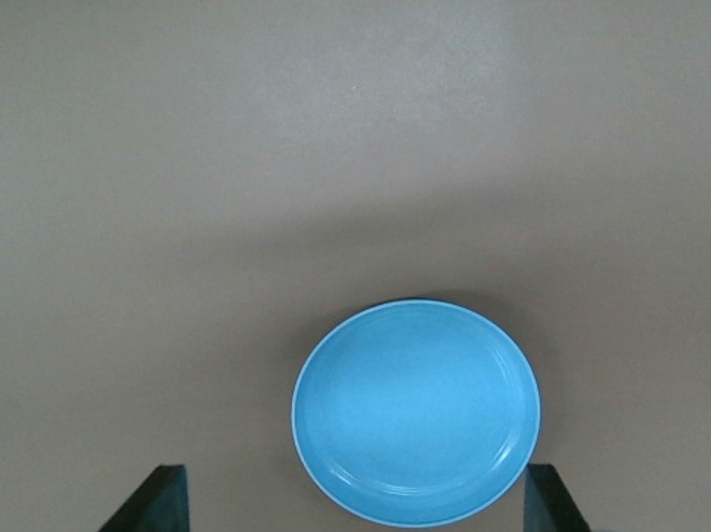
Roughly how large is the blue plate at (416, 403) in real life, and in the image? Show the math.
True size: about 19.8 cm
Opposite edges: (292, 414), (539, 414)
Size in pixels = 539 - 292 = 247 px
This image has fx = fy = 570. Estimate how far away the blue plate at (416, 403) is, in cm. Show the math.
Depth = focal length * true size / size in pixels = 570 * 19.8 / 247 = 45.7 cm
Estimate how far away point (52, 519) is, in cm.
50.1
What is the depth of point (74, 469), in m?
0.492
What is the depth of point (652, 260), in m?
0.459
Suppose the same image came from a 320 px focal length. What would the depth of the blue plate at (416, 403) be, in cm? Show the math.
Depth = focal length * true size / size in pixels = 320 * 19.8 / 247 = 25.7 cm
